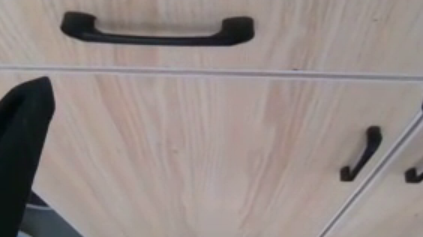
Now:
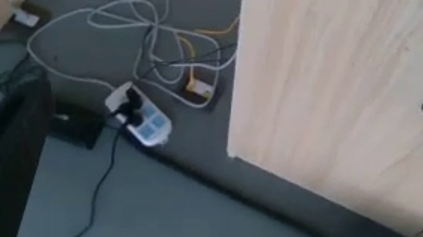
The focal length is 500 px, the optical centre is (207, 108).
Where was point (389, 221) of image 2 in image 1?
out of view
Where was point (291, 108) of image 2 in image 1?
[119, 209]
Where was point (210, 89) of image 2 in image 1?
hidden
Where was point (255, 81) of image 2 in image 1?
[68, 202]
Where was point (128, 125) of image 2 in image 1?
out of view
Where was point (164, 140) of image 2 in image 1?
out of view
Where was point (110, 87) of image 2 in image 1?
out of view
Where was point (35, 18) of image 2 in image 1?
out of view
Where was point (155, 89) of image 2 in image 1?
hidden
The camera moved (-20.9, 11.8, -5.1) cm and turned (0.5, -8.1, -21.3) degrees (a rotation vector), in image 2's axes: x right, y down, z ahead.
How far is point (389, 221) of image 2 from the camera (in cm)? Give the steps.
Match in image 1: out of view, so can't triangulate
Estimated depth ≈ 99.4 cm
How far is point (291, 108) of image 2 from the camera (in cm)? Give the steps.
Match in image 1: (119, 209)
Lens distortion: small
With the camera's turn undone = (119, 209) rotated by (-0.5, 8.1, 21.3) degrees = (158, 186)
Disparity in x = 158 − 291 = -133 px
Pixels from centre = 158 − 207 = -49 px
Depth = (focal length × move right − pixels from centre × move ahead) / disparity = (500 × (-20.9) − (-49) × (-5.1)) / (-133) = (-10450 − 249.9) / (-133) = -10699.9 / (-133) = 80.5 cm
